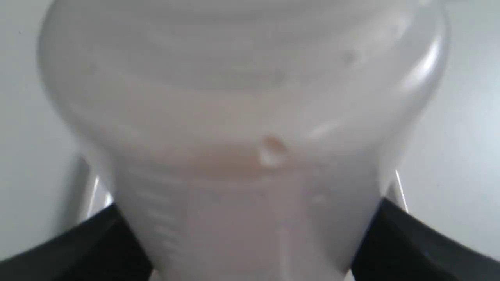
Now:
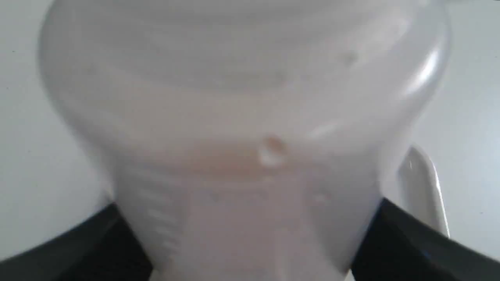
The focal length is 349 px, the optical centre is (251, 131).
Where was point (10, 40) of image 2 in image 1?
out of view
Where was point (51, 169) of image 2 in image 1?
[7, 188]
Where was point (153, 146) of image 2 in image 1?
[110, 153]
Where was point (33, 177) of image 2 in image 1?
out of view
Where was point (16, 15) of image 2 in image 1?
out of view
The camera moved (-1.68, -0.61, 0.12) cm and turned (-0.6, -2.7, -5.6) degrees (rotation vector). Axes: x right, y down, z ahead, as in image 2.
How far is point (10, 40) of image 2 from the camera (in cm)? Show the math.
Same point in image 1: out of view, so can't triangulate
Depth ~ 29.4 cm
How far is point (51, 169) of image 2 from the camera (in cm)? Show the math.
Same point in image 1: (7, 188)
Lens distortion: small
Corrected for the turn = (7, 188) rotated by (0.6, 2.7, 5.6) degrees = (27, 160)
Parallax in x = 27 - 51 = -24 px
Pixels from centre = 27 - 251 = -224 px
Depth = (focal length * move right - pixels from centre * move ahead) / parallax = (349 * (-1.68) - (-224) * 0.12) / (-24) = (-586.32 - (-26.88)) / (-24) = -559.44 / (-24) = 23.3 cm
